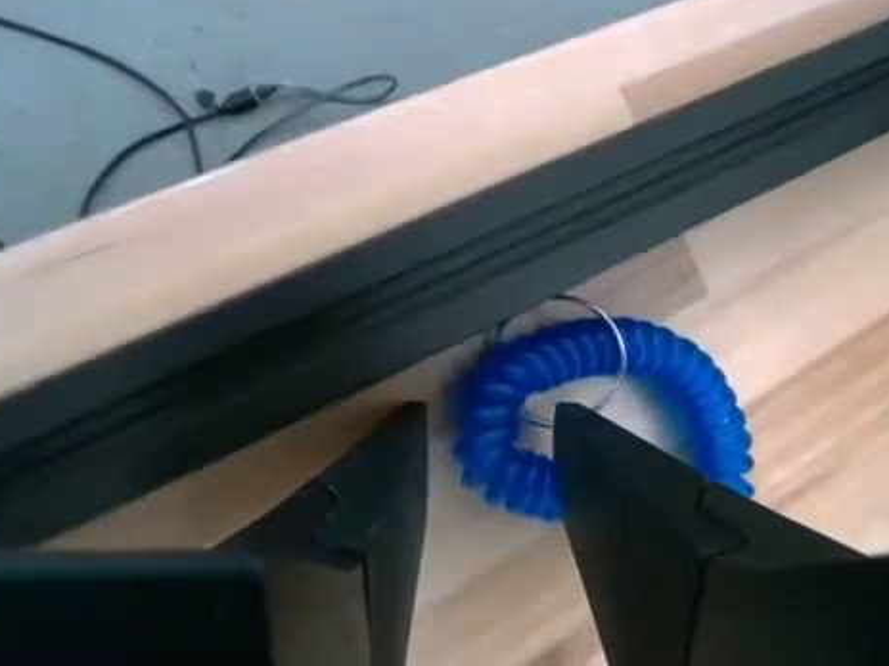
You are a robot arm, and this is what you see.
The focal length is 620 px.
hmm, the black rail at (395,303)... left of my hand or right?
left
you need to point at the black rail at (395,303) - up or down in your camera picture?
up
